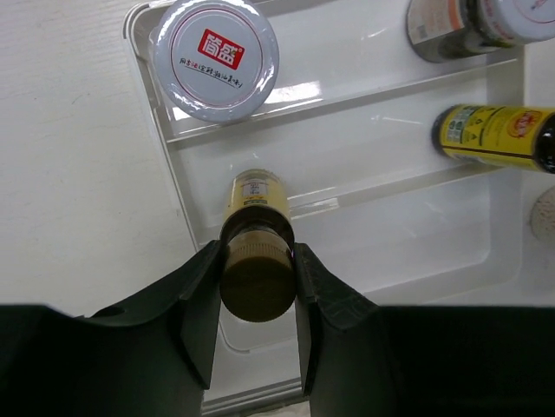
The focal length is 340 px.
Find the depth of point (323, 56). 26.0 centimeters from the camera.
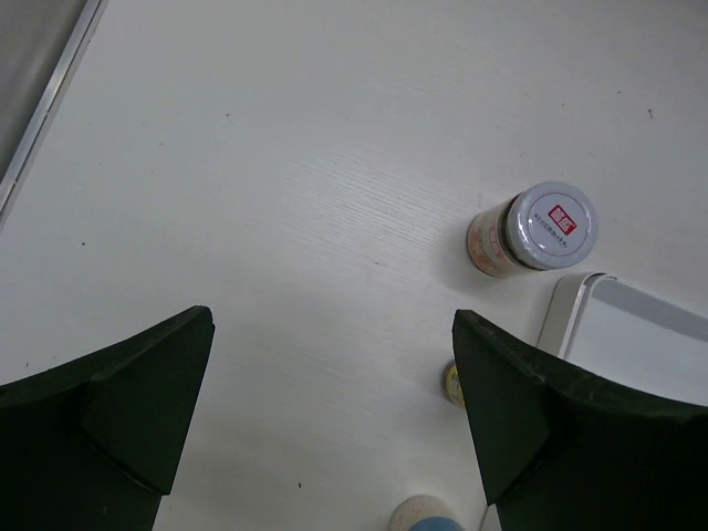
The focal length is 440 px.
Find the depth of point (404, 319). 37.7 centimeters from the camera.
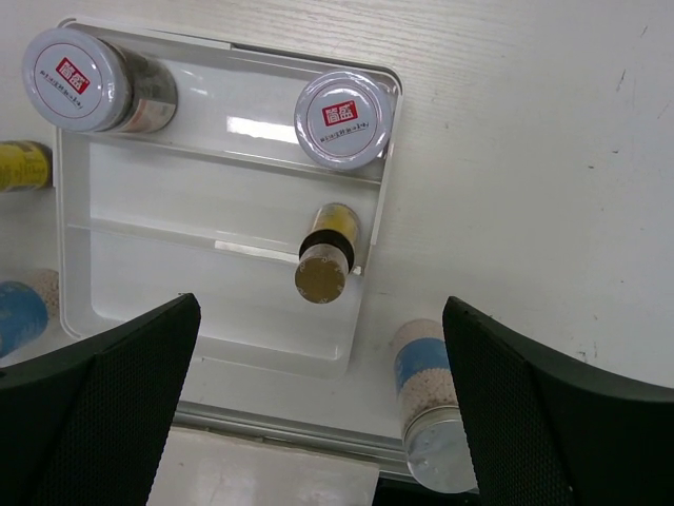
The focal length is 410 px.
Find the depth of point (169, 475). 45.9 centimeters from the camera.
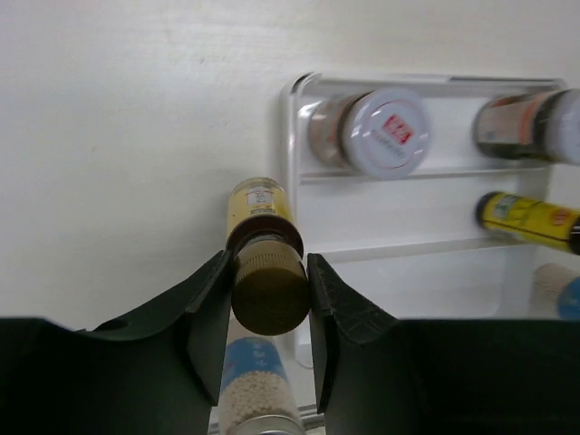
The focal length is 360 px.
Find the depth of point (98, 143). 29.4 centimeters from the camera.
